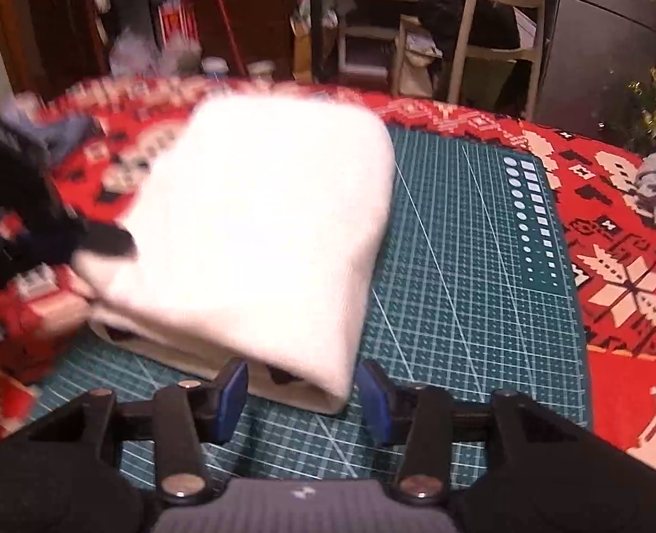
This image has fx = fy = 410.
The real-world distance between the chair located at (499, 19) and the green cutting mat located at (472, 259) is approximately 1029 mm.
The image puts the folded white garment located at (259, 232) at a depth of 191 mm.
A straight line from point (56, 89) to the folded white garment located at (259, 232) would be 2482 mm long.
